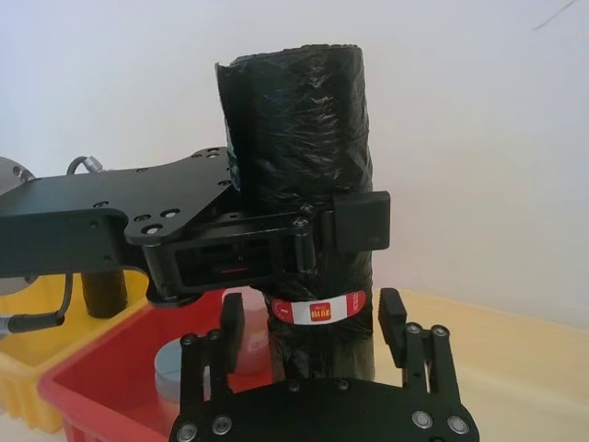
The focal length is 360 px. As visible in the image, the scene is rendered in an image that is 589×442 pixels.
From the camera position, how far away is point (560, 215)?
0.325 metres

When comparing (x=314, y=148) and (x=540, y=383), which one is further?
(x=540, y=383)

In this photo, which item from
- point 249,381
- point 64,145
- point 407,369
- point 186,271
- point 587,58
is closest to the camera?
point 186,271

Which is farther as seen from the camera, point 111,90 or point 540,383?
point 111,90

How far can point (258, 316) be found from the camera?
34.5 centimetres

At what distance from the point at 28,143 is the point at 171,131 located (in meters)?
0.377

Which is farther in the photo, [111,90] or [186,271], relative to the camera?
[111,90]

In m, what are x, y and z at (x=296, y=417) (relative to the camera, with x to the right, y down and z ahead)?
(0.001, 0.056, 0.102)

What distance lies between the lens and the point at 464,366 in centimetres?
36.4

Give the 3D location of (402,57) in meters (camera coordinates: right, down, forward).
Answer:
(0.102, -0.151, 0.333)

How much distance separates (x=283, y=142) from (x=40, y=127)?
71.6 cm

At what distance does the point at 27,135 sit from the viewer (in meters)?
0.672

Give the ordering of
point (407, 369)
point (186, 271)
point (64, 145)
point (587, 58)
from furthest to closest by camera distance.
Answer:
1. point (64, 145)
2. point (587, 58)
3. point (407, 369)
4. point (186, 271)

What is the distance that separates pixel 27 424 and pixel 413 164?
42.2 centimetres

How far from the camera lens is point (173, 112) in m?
0.484

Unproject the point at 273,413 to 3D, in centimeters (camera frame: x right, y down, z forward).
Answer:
(-0.5, 5.5, 10.4)

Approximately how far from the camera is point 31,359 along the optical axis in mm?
387

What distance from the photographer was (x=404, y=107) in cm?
34.9

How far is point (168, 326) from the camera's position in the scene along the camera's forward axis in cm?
38.3

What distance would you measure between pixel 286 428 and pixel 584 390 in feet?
1.133

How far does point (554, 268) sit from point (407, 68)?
9.30 inches

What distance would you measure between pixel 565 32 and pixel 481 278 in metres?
0.229

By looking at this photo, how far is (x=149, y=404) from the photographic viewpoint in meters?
0.333
